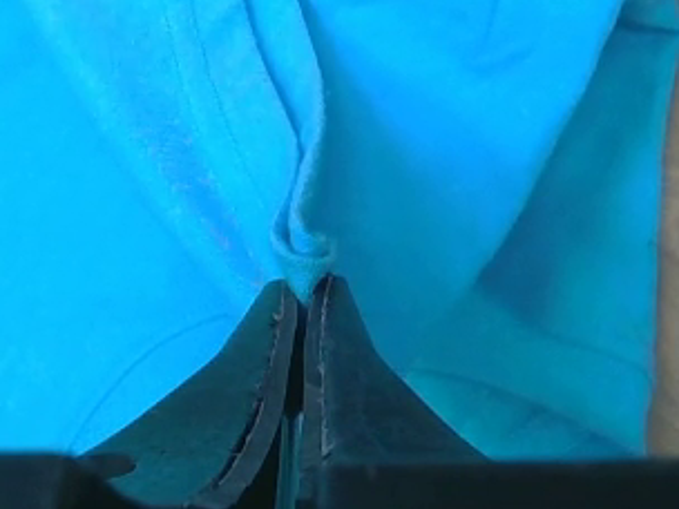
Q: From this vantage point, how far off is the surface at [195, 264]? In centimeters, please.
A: 24.1
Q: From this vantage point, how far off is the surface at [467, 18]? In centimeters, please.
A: 19.6
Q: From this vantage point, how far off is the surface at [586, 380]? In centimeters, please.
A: 20.0
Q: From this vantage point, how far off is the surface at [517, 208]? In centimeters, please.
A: 18.7
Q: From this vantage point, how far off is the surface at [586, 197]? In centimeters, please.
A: 20.4
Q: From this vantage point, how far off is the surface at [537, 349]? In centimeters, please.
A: 20.2
